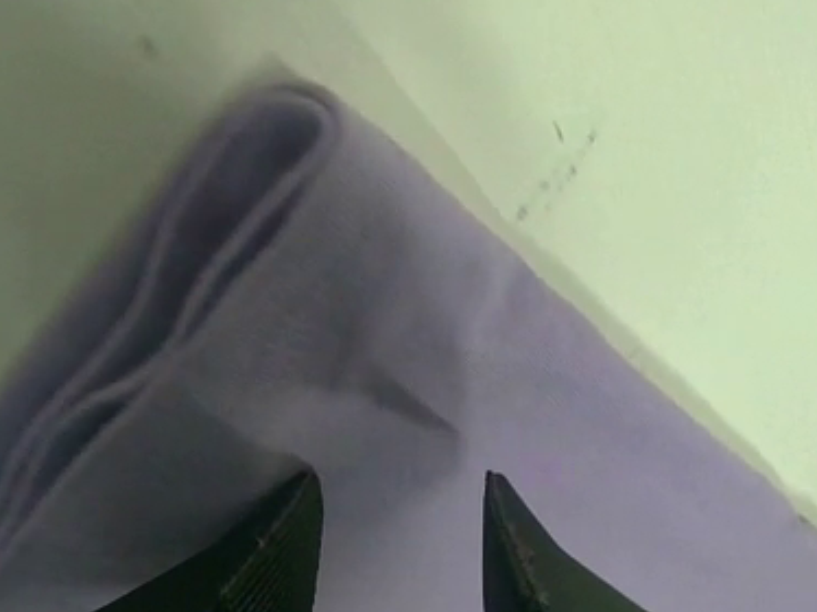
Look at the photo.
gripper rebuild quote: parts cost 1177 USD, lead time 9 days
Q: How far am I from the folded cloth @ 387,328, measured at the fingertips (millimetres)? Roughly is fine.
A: Roughly 28 millimeters.
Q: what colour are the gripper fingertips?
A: Black
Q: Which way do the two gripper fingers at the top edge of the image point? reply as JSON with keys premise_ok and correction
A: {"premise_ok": false, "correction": "The two gripper fingers are at the bottom edge, pointing up into the image."}
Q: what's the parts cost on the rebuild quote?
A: 1177 USD
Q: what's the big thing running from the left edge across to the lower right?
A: It's a piece of folded fabric.
